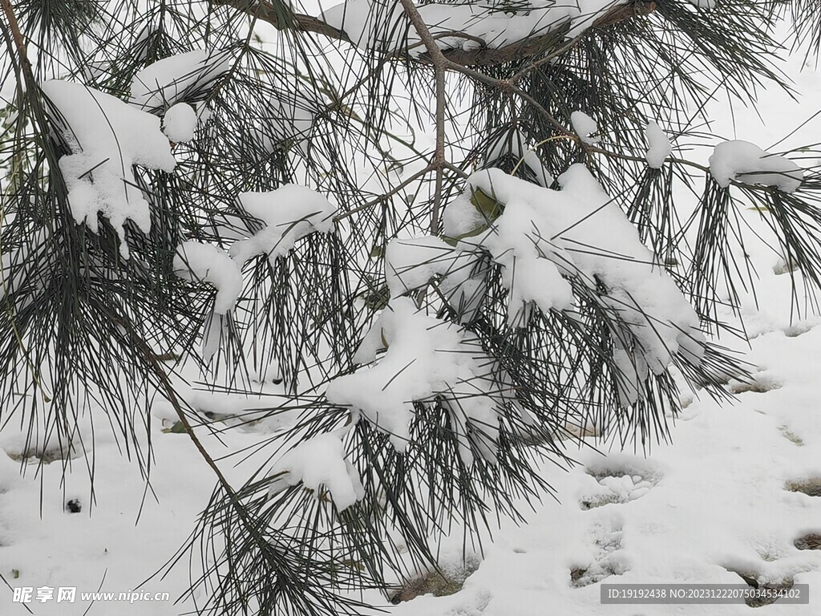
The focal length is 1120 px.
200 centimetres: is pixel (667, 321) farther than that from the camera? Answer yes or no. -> No.
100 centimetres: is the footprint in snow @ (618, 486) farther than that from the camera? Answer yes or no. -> Yes.
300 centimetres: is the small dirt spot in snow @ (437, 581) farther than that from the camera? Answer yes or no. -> No.
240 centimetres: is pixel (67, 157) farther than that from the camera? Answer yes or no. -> No.
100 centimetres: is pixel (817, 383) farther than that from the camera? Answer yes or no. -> Yes.
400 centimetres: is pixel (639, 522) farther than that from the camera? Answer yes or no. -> No.
